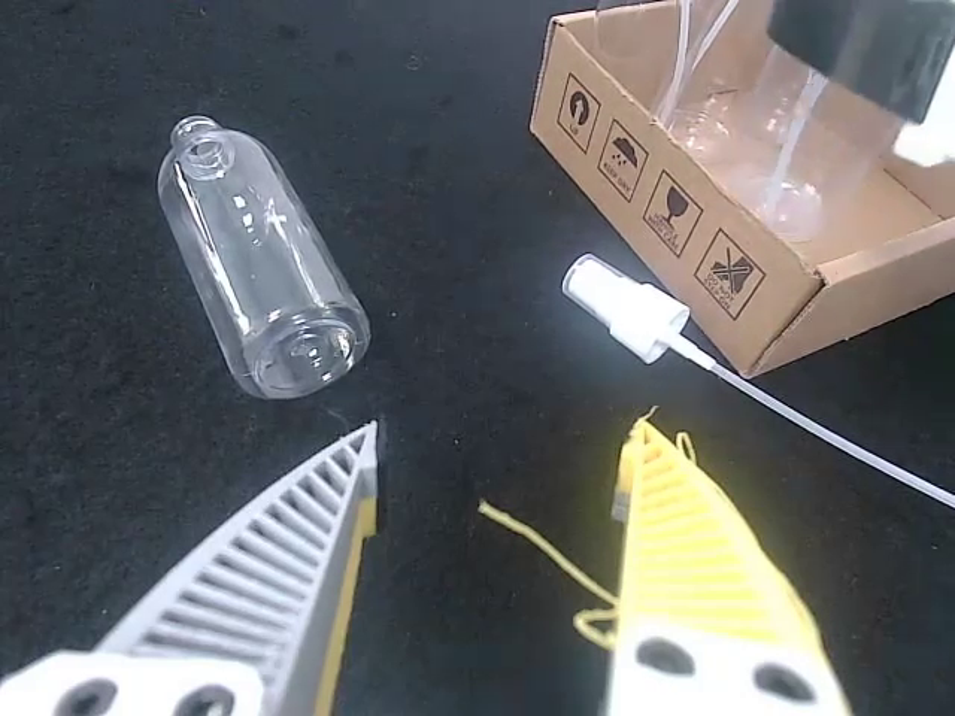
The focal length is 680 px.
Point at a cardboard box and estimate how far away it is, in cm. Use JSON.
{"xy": [770, 302], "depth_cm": 21.4}
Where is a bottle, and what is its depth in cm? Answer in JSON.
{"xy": [287, 316], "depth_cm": 19.1}
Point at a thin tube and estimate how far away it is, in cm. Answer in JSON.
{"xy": [743, 387], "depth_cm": 23.5}
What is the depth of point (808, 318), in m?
0.211
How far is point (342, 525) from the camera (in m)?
0.108
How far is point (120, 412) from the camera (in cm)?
20.8
